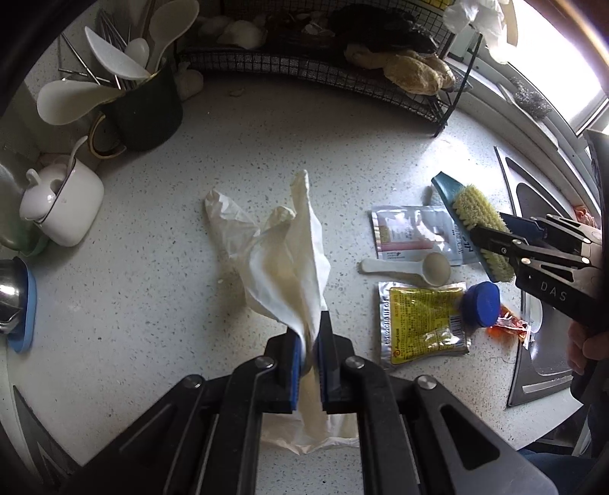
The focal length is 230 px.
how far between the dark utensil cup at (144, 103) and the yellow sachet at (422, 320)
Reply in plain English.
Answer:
They're about 315 millimeters apart.
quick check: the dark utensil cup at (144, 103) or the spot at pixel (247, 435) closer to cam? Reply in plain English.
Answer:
Should be the spot at pixel (247, 435).
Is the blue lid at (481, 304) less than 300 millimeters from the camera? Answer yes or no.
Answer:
Yes
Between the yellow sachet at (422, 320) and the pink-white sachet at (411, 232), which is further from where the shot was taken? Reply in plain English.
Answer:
The pink-white sachet, by depth.
